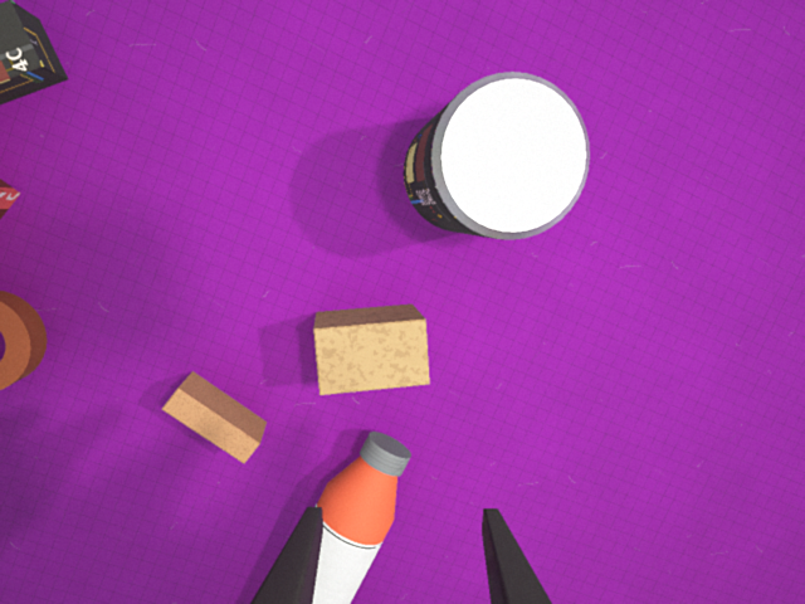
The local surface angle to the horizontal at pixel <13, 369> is 1°.
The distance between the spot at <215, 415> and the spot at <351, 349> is 9.1 cm.
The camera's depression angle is 78°.
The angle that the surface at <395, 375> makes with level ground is 0°.
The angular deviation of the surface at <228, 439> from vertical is 90°.
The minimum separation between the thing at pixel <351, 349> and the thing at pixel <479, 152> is 5.2 cm.
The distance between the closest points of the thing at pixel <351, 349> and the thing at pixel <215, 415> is 5.0 cm.
